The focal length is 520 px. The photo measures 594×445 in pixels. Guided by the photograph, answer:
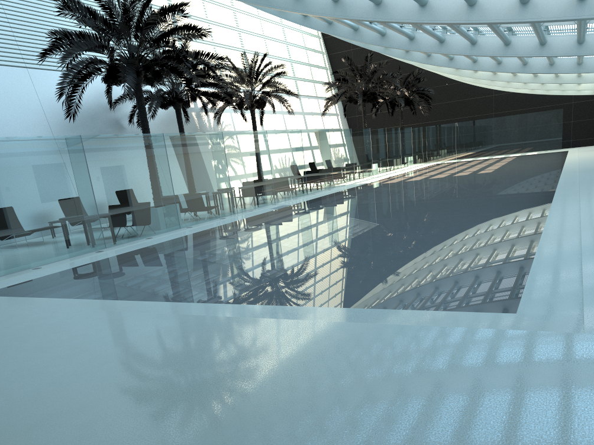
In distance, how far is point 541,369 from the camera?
350cm

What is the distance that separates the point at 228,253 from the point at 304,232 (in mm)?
2263

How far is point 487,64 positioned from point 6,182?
18575 mm

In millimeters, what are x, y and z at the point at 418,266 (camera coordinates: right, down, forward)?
(1709, 613, 7260)

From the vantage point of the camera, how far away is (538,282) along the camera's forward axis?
578 cm

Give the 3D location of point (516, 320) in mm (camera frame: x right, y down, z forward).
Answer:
(2008, 882, 4628)

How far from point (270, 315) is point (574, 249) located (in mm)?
4406

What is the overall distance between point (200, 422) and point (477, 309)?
3.08 m

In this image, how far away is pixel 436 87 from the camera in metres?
41.5

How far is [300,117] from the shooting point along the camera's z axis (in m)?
37.7

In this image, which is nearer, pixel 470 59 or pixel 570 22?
pixel 570 22

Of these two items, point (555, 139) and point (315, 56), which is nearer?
point (555, 139)

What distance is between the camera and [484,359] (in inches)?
148

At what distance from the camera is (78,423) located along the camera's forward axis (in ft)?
11.3

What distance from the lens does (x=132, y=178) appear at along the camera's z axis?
1377 centimetres

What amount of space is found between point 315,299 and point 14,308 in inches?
175

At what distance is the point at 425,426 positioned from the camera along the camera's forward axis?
2.90 m

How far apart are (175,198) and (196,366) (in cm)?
1137

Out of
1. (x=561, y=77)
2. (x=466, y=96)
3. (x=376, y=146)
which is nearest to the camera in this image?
(x=561, y=77)

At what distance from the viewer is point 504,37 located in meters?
15.1

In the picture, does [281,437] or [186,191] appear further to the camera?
[186,191]

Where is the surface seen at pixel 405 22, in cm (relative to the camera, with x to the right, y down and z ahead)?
(225, -406, 1163)

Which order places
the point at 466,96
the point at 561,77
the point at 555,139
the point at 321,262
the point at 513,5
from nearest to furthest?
the point at 321,262 < the point at 513,5 < the point at 561,77 < the point at 555,139 < the point at 466,96
